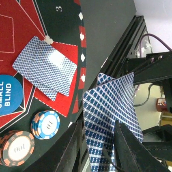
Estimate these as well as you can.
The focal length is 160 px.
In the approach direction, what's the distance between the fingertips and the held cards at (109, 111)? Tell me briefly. 1.2 centimeters in the pointing direction.
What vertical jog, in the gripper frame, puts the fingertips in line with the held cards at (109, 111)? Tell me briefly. Just 0.5 centimeters up.
